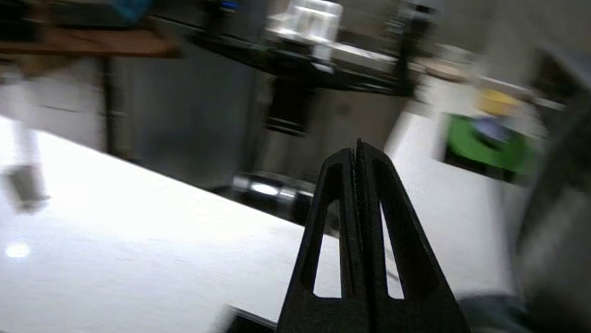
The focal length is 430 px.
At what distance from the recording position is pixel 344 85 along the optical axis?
137.8 cm

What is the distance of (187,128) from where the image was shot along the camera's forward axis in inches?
73.45

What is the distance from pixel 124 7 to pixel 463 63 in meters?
1.305

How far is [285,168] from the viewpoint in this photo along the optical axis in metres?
1.826

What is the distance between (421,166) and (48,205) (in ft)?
2.121

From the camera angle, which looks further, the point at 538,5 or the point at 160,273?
the point at 538,5

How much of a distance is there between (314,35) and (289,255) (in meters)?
0.989

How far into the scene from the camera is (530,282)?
0.472m

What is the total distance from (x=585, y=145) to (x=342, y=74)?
963mm

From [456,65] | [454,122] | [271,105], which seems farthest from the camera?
[456,65]

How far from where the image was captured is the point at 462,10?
1.911 metres

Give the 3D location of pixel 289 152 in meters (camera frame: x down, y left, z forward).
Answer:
(-0.059, 0.024, 1.808)

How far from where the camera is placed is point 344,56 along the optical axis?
146.2cm

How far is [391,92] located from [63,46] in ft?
3.284

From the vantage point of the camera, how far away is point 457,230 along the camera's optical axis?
673 millimetres

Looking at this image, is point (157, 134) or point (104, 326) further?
point (157, 134)

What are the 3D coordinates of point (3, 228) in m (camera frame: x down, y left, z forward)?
(0.076, 0.355, 0.542)

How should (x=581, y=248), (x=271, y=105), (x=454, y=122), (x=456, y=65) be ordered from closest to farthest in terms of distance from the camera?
(x=581, y=248)
(x=454, y=122)
(x=271, y=105)
(x=456, y=65)

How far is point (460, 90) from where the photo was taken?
1.395 m

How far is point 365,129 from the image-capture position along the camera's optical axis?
1.668m

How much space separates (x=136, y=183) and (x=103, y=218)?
9.8 centimetres

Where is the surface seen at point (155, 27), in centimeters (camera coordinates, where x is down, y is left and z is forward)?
(-54.1, 54.1, 171.9)
